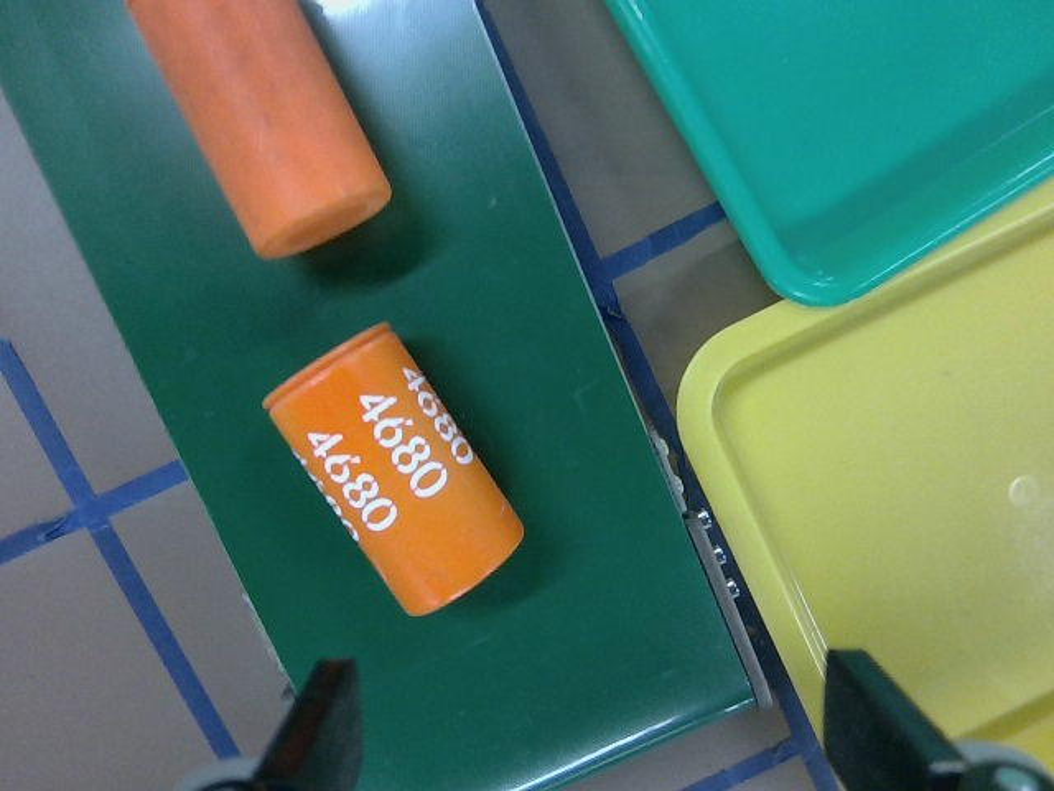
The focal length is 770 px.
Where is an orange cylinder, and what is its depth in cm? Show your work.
Pixel: (247, 73)
Edges: (196, 136), (330, 67)
Apparent size = √((330 - 196)² + (136 - 67)²) = 151 px
Actual size ≈ 4.5 cm
Depth = focal length × actual size / apparent size = 770 × 4.5 / 151 = 22.9 cm
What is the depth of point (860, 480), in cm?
34.0
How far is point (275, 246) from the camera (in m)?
0.228
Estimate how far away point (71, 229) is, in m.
0.247
